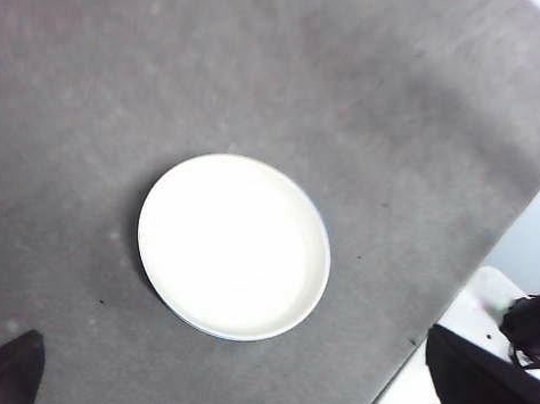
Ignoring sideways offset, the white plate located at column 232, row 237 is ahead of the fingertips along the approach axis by 16 inches.
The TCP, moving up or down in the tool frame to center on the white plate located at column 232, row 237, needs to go 6 inches down.
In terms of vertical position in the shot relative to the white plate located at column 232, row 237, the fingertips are further down.
